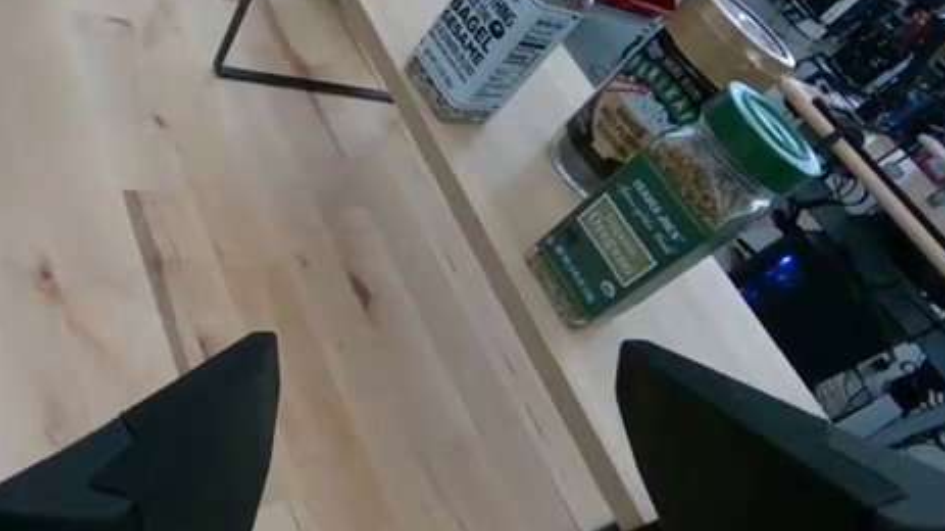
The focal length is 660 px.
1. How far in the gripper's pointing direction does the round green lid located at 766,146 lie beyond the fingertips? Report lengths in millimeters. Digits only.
125
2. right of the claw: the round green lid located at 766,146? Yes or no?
yes
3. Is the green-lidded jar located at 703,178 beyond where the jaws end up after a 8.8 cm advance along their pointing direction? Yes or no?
yes
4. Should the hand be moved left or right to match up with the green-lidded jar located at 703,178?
right
